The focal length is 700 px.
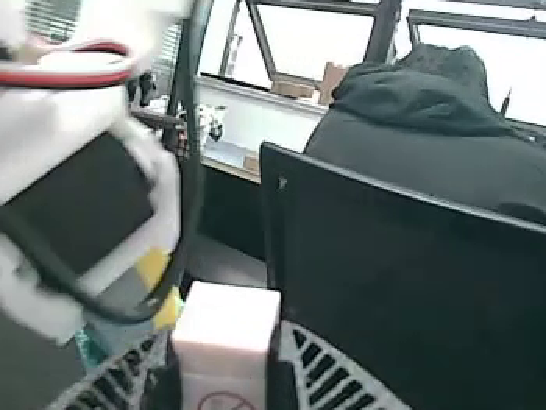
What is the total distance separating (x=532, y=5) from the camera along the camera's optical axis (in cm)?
230.3

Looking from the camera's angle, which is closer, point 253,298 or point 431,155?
point 253,298

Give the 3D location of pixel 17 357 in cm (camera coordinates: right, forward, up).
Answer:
(-17.4, 48.2, -10.5)

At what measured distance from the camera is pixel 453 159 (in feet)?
2.836

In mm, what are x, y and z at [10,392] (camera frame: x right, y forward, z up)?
(-163, 438, -116)

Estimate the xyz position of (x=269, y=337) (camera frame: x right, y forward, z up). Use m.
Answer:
(-0.001, 0.123, -0.023)

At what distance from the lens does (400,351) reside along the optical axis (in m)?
0.770

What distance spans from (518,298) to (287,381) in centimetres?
61.0

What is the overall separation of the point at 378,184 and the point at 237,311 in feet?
2.045

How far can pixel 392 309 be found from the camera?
2.505 ft

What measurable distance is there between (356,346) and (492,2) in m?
1.903

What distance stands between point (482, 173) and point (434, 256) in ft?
0.570

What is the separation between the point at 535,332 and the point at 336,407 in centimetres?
63.4

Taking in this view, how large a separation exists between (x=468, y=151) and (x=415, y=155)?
6.5 centimetres

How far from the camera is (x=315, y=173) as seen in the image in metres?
0.792

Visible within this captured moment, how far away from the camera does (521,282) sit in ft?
2.205

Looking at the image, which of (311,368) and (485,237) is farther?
(485,237)

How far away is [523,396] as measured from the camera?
701 mm

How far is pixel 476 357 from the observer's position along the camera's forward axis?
718mm

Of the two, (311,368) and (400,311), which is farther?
(400,311)

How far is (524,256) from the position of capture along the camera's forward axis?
2.171 ft
